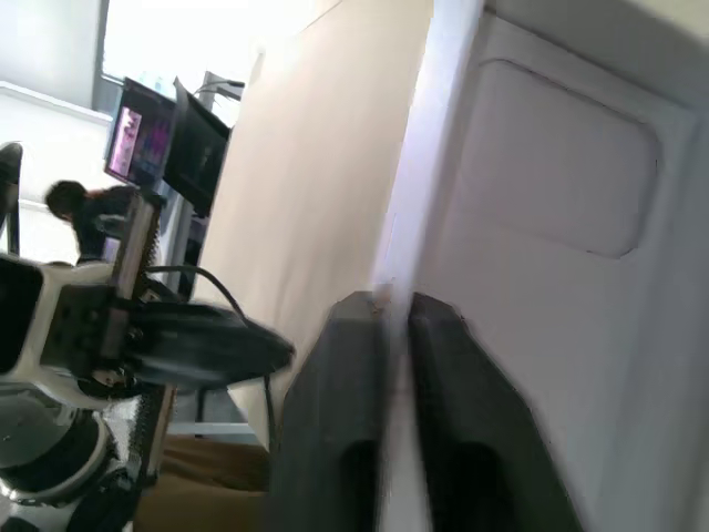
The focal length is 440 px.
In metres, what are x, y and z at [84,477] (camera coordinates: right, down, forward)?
(-0.167, 0.134, 0.274)

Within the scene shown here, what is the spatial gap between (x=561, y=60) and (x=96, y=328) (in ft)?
0.580

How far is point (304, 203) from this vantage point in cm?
39.8

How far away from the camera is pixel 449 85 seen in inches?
3.22

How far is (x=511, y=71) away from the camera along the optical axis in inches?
4.54

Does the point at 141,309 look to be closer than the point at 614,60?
No

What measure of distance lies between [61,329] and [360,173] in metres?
0.216

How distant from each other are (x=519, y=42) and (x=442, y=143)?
0.182 feet

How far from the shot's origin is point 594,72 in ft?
0.405

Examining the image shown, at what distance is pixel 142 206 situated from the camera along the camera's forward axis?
0.174 meters

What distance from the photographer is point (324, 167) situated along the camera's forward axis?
376 millimetres

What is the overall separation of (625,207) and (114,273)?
18.1 centimetres

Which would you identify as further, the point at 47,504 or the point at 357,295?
the point at 47,504

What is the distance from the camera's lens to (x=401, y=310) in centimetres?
8.2

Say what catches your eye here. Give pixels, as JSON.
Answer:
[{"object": "person", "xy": [73, 202]}]

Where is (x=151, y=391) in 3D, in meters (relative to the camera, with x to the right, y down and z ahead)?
(-0.079, 0.051, 0.174)

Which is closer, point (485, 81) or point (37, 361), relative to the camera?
point (485, 81)

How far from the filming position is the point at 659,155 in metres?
0.135
